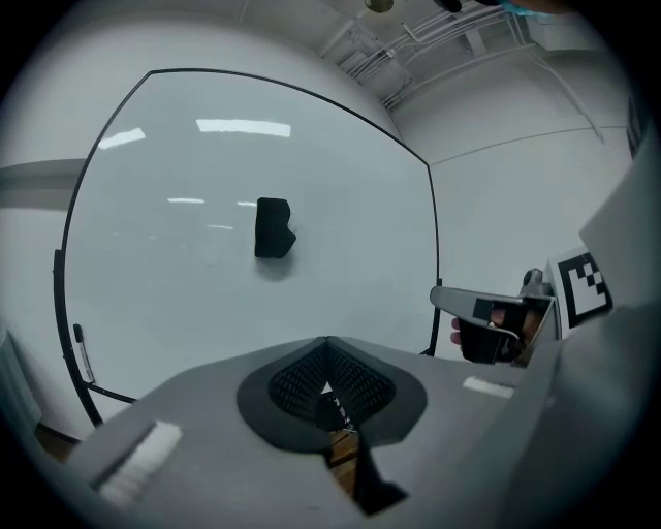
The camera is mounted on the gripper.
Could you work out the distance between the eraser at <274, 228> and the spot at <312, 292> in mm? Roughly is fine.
Roughly 155mm
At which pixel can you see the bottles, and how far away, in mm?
Not visible
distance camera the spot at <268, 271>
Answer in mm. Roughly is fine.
Roughly 288mm
